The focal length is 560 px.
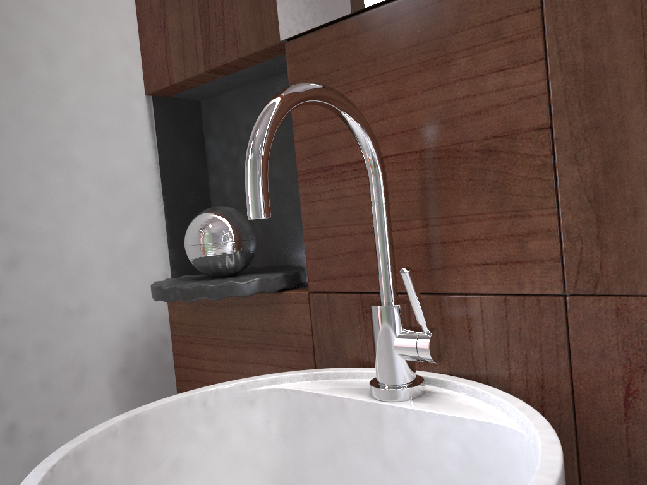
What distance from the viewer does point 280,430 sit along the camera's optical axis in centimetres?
65

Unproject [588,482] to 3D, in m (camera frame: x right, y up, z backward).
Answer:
(0.24, -0.22, -0.51)

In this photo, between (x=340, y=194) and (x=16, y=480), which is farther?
(x=16, y=480)

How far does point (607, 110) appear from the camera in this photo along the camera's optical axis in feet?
1.56

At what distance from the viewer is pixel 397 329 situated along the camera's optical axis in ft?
1.84

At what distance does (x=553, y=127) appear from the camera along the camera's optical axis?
0.51m

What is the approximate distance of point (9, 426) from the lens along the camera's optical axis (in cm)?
73

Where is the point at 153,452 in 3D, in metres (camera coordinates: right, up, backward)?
(-0.18, -0.22, -0.58)

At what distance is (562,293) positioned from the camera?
52 centimetres

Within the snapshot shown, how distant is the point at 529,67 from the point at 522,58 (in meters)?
0.01

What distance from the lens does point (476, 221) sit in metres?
0.56

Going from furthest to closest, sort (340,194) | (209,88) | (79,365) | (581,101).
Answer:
(209,88) > (79,365) > (340,194) > (581,101)

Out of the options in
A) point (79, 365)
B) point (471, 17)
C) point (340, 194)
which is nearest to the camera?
point (471, 17)

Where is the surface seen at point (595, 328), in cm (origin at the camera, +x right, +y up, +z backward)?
(24, -8, -50)

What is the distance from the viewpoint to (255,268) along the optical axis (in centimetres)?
92

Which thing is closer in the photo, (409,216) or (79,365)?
(409,216)

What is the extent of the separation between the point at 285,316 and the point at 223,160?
35cm

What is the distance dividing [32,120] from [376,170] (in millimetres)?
508

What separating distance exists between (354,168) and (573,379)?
32 cm

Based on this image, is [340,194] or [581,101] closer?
[581,101]

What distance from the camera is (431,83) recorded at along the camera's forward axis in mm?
579

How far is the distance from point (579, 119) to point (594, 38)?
0.22 feet

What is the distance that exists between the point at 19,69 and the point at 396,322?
0.61 metres
